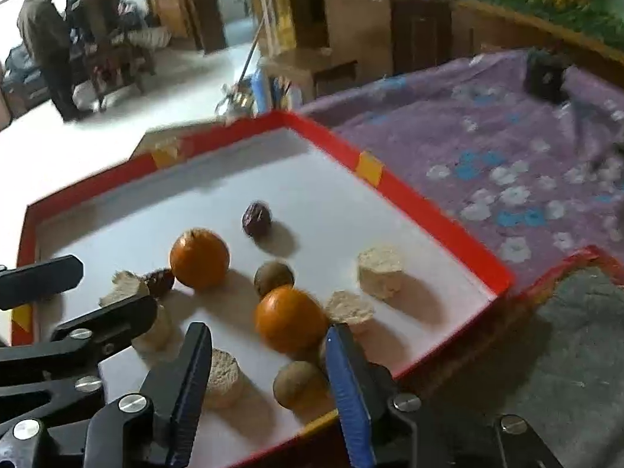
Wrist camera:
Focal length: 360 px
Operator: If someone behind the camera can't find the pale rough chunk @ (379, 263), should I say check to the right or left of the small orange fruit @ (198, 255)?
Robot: right
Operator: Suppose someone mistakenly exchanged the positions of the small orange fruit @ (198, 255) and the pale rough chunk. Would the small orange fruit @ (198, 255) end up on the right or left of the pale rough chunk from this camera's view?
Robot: right
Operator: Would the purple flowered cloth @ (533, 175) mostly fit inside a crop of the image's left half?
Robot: no
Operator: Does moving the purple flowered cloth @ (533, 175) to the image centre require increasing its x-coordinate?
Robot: no
